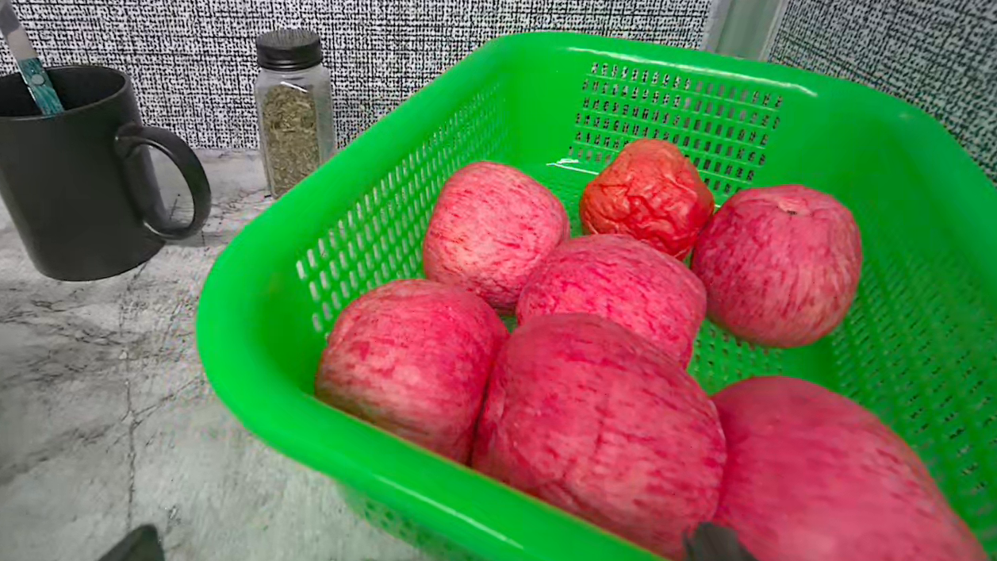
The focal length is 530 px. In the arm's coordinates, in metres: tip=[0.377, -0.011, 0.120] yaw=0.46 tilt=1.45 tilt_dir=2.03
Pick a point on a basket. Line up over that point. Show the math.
Basket: pixel (656, 58)
Where the gripper would land: below the image
Gap right in the image ≈ 0.158 m
Gap up in the image ≈ 0.331 m
Image right, in the arm's axes = (cos(yaw), sin(yaw)) = (cos(0.46), sin(0.46)) = (0.896, 0.444)
Image up, in the arm's axes = (-sin(yaw), cos(yaw)) = (-0.444, 0.896)
Move = gap right × image right + gap up × image up = 0.158 × (0.896, 0.444) + 0.331 × (-0.444, 0.896) = (-0.005, 0.367) m
New position = tip + move = (0.377, -0.011) + (-0.005, 0.367) = (0.372, 0.356) m
Length of the move = √((-0.005)² + 0.367²) = 0.367 m
Lined up before moving (within 0.02 m)? 0.367 ≥ 0.02, so no
